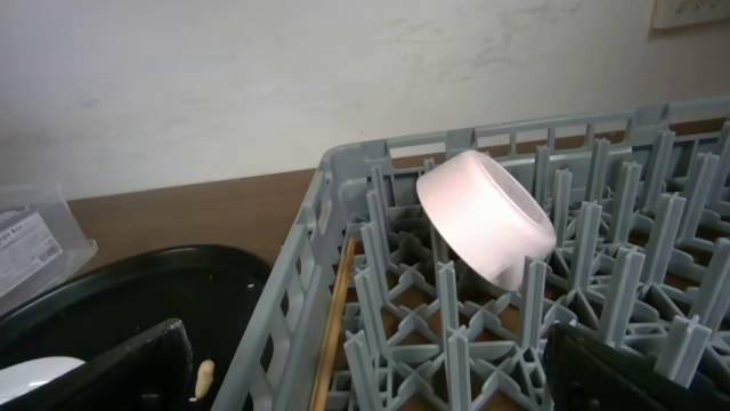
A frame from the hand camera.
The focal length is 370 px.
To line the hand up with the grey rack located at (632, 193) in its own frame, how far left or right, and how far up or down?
23.1 cm right; 5.1 cm down
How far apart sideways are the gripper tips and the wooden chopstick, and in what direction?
2.3 cm left
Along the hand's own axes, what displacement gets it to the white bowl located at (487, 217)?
8.6 cm right; 4.3 cm down; 15.8 cm forward
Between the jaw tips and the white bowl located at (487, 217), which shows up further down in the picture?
the jaw tips
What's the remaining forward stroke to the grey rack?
22.0 cm
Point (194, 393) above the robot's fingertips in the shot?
no
